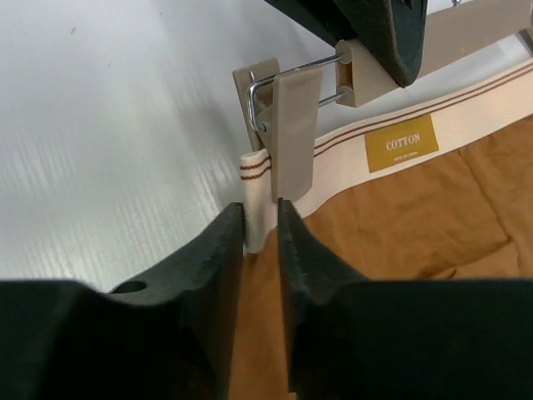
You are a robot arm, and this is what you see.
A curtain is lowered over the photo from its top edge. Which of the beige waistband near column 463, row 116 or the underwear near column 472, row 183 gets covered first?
the beige waistband

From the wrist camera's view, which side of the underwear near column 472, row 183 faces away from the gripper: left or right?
right

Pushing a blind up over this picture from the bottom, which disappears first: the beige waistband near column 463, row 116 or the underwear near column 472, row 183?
the underwear

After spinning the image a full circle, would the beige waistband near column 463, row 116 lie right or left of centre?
right

